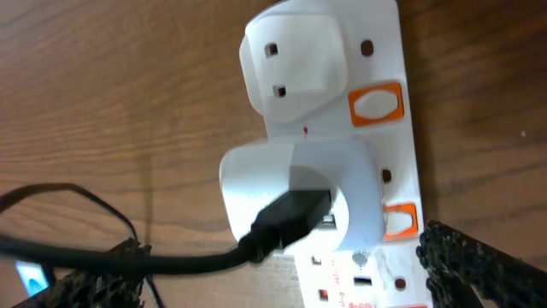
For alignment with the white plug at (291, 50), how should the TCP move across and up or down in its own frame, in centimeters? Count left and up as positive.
-0.9, 6.2

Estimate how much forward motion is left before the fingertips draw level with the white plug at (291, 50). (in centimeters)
5.5

